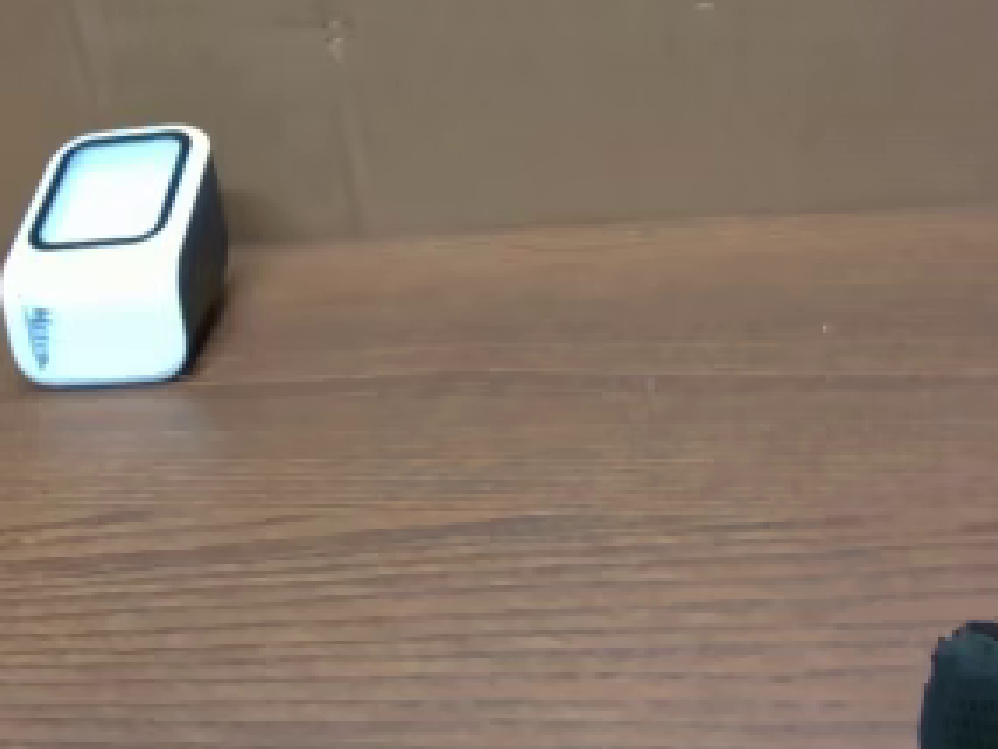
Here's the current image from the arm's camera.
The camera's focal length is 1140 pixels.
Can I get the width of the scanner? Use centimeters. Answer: 10.6 cm
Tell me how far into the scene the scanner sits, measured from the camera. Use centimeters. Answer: 52.8 cm
